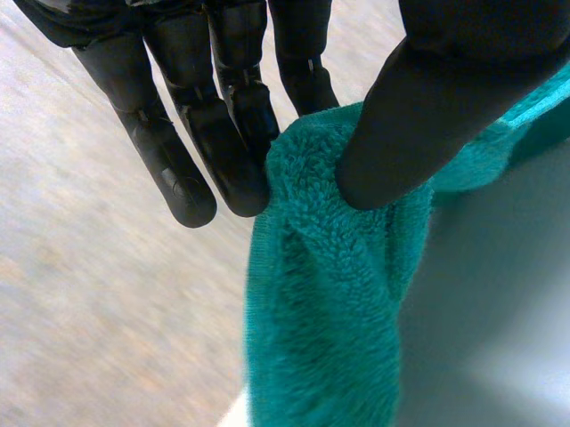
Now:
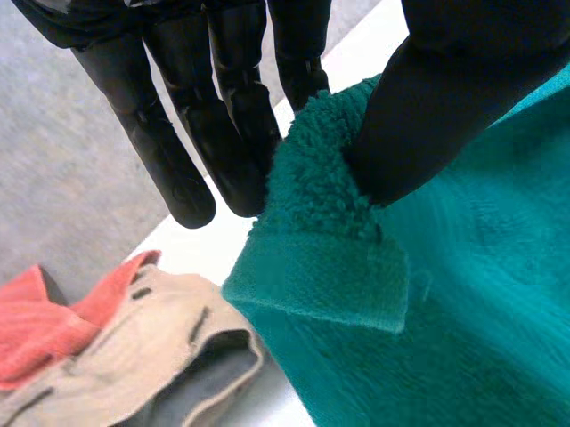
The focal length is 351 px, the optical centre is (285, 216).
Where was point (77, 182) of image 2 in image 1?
[162, 380]
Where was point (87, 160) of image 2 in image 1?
[171, 356]
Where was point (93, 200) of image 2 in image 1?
[177, 396]
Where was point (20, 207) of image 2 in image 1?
[111, 414]
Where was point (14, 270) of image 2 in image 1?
out of view
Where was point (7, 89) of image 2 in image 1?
[107, 304]
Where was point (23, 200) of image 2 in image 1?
[115, 406]
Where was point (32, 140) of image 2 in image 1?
[125, 345]
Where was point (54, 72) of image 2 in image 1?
[144, 281]
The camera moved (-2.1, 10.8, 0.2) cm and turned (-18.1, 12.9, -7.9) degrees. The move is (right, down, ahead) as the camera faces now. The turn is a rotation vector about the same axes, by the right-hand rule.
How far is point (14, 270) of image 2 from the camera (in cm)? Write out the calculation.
Same point in image 1: out of view, so can't triangulate
Estimated depth ≈ 55.8 cm
